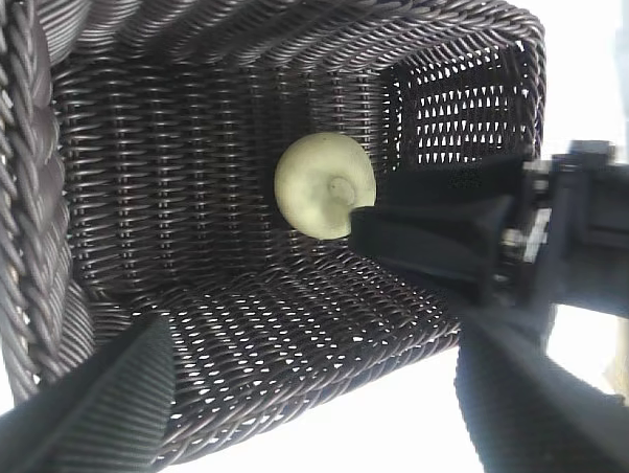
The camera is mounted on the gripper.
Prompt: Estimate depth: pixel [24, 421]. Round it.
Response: 3 in

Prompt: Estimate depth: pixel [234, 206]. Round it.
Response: 13 in

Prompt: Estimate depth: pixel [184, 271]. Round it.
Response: 12 in

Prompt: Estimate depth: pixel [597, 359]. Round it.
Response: 27 in

